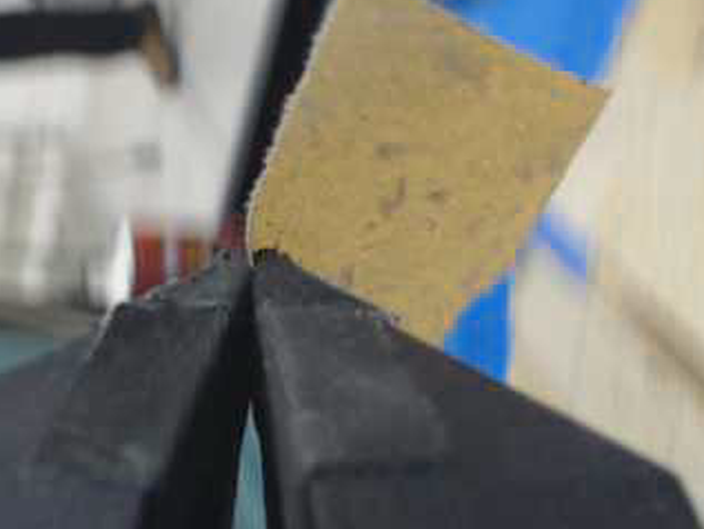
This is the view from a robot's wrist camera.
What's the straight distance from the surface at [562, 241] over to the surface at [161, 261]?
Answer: approximately 36.4 cm
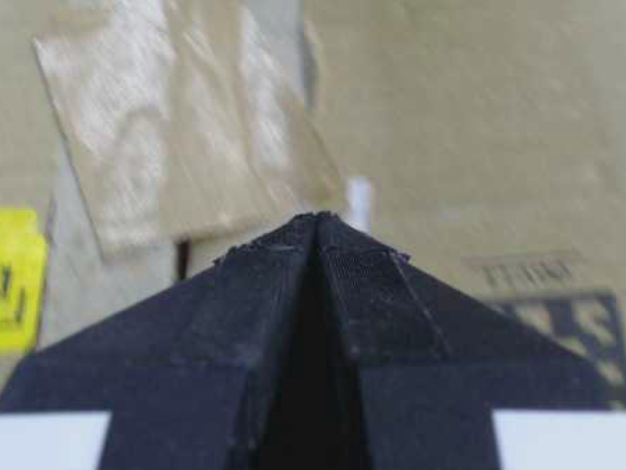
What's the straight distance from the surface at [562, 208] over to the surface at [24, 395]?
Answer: approximately 12.6 cm
